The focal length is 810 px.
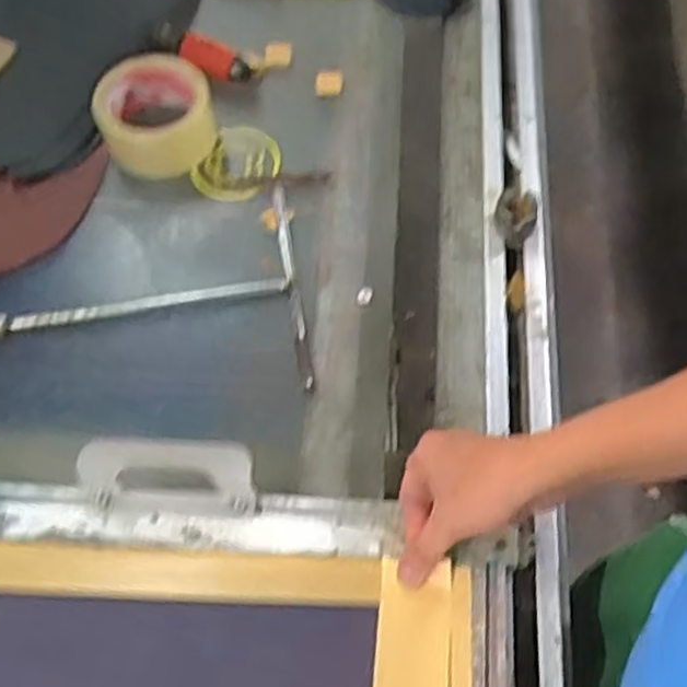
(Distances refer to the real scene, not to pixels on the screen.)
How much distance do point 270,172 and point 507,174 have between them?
21.7 centimetres

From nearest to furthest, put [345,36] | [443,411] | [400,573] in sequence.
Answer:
[400,573], [443,411], [345,36]

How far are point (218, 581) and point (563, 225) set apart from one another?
1239 millimetres

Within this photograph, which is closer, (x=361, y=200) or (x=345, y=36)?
(x=361, y=200)

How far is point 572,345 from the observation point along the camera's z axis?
1.596 metres

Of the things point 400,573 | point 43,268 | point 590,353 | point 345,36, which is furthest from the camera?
point 590,353

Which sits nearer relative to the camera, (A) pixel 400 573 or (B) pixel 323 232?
(A) pixel 400 573

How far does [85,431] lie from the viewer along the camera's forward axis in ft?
2.198

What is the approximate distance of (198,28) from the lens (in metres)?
0.820

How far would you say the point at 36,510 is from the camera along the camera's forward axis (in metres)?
0.580

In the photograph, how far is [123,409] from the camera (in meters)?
0.674

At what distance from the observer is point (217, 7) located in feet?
2.740

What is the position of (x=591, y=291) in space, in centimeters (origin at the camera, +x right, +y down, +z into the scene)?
(50.0, -10.5, 159.7)

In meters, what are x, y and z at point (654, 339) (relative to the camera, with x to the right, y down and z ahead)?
(0.588, -0.008, 1.481)

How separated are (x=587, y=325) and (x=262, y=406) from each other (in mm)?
1089

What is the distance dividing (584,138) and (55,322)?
4.355 ft

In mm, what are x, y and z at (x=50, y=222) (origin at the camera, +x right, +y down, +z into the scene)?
(-246, -102, 721)

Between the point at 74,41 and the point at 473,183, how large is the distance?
1.319 feet

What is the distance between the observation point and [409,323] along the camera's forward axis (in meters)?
1.576

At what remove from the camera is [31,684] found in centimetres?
55.3

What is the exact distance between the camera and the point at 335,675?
0.549 metres

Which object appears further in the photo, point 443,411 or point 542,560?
point 443,411

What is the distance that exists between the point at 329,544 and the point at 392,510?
0.159 feet
